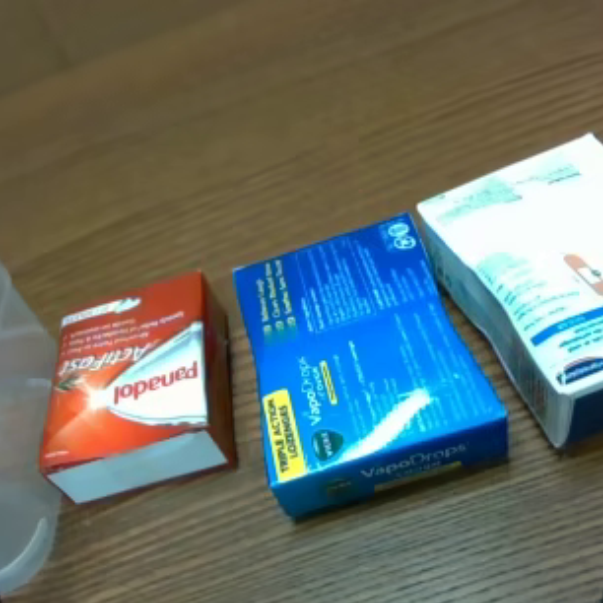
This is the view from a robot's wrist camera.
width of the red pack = 7.5 cm
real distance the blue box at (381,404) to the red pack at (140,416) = 9.3 cm
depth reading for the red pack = 24.6 cm
